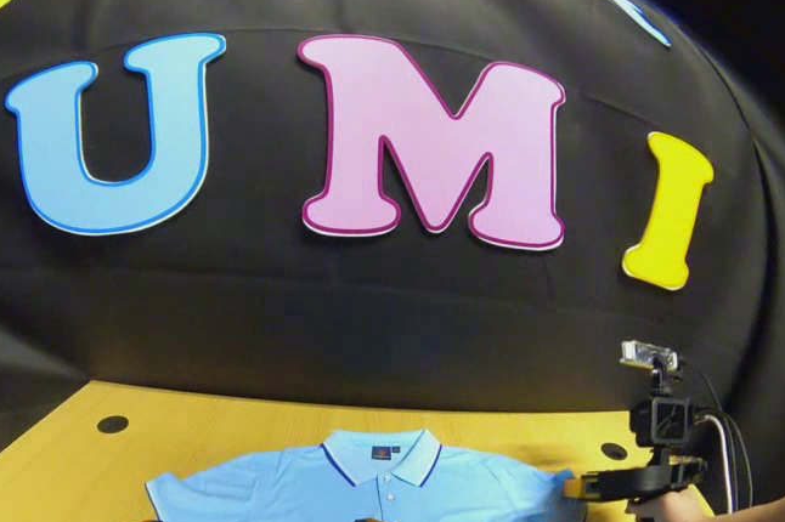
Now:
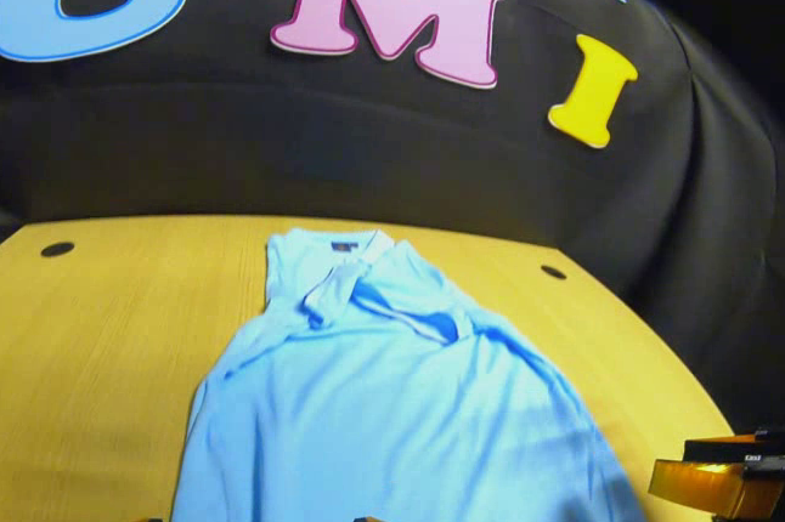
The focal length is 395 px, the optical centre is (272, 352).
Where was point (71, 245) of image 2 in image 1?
[125, 421]
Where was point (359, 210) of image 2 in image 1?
[412, 401]
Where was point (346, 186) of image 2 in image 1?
[398, 378]
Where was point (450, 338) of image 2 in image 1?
out of view
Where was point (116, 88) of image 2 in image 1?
[156, 271]
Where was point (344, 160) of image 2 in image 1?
[395, 353]
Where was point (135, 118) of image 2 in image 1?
[179, 304]
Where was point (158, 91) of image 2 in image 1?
[198, 279]
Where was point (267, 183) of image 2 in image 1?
[316, 375]
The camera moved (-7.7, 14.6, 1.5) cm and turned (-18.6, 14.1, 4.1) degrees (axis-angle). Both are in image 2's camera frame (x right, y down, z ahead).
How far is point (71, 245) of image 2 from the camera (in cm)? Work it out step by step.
In image 1: (125, 421)
Lens distortion: too large to triangulate
Estimated depth ≈ 50.7 cm
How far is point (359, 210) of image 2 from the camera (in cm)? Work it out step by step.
In image 1: (412, 401)
Lens distortion: too large to triangulate
Estimated depth ≈ 61.3 cm
